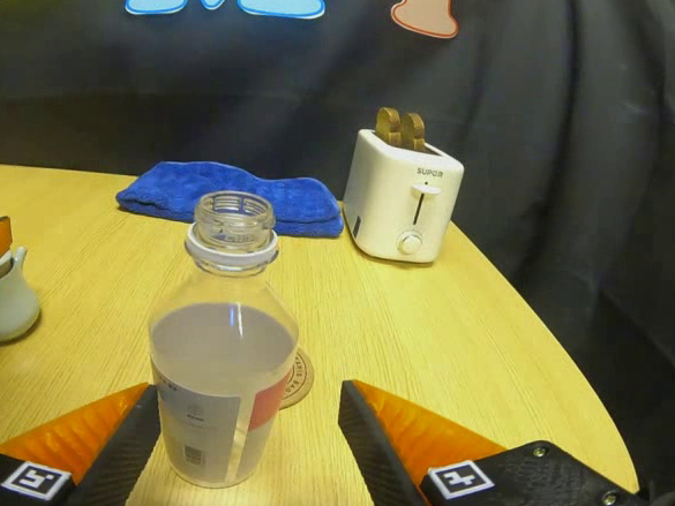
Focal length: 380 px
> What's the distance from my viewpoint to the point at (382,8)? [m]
0.485 m.
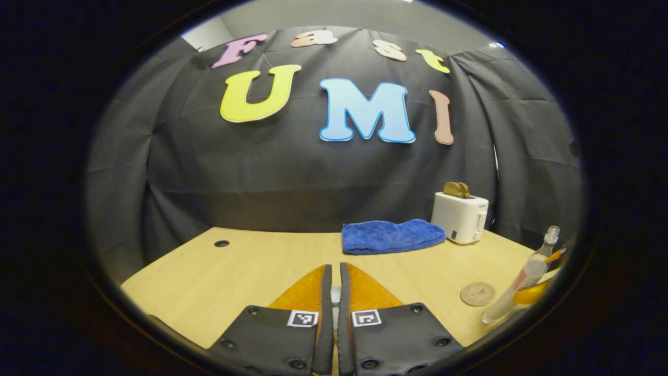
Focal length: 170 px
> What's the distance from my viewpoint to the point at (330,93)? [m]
0.537 m.
